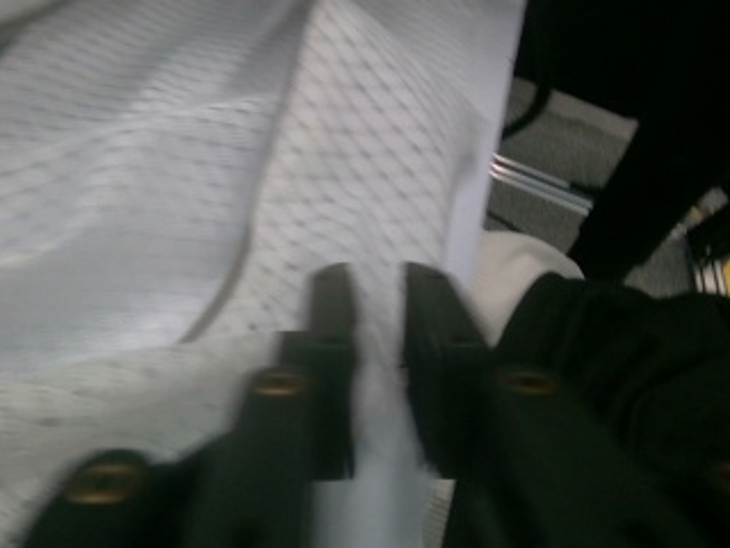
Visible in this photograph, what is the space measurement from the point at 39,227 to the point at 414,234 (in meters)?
0.11

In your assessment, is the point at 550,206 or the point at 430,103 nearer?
the point at 430,103

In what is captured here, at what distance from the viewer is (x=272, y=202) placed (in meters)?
0.14

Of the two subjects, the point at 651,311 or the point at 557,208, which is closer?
the point at 651,311

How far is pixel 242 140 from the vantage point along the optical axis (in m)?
0.17

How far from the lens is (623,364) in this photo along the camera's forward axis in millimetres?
228

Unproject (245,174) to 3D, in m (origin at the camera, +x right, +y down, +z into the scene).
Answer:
(-0.040, -0.033, 0.162)

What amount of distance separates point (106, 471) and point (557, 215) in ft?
4.18

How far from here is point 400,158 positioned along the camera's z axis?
155 mm

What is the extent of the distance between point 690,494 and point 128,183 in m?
0.16

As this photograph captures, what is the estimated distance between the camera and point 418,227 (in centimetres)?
14.4

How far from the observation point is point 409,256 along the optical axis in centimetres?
13.8

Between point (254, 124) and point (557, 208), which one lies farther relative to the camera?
point (557, 208)

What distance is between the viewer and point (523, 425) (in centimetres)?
6.3

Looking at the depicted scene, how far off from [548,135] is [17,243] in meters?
1.39

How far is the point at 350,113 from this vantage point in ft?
0.52

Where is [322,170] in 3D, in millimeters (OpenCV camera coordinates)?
(-13, -32, 151)
